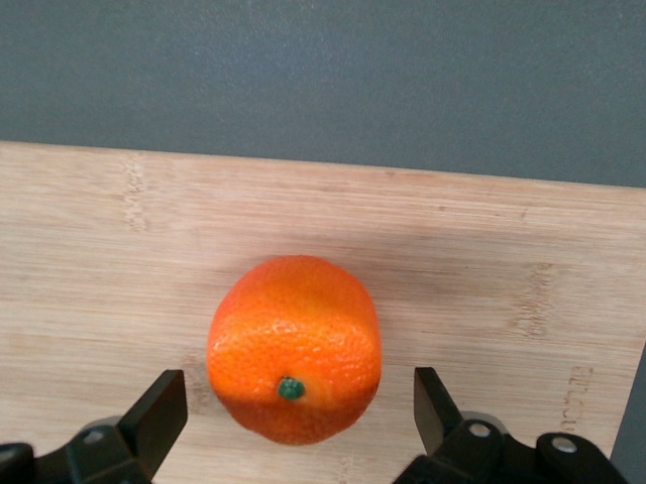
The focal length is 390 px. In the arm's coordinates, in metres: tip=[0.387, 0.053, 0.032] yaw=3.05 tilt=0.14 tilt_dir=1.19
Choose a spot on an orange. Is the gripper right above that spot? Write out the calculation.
Orange: at (295, 343)
Going straight down, the gripper lands at: (301, 394)
Error right in the picture ≈ 0.002 m
Error up in the picture ≈ 0.039 m
Picture right, in the arm's axes = (cos(yaw), sin(yaw)) = (cos(3.05), sin(3.05)) = (-0.996, 0.091)
Picture up, in the arm's axes = (-sin(yaw), cos(yaw)) = (-0.091, -0.996)
Move = error right · picture right + error up · picture up = 0.002 · (-0.996, 0.091) + 0.039 · (-0.091, -0.996) = (-0.006, -0.039) m
Target = tip + move = (0.387, 0.053) + (-0.006, -0.039) = (0.381, 0.014) m
Length of the move = √((-0.006)² + (-0.039)²) = 0.039 m
Lined up (within 0.02 m)? 0.039 ≥ 0.02, so no
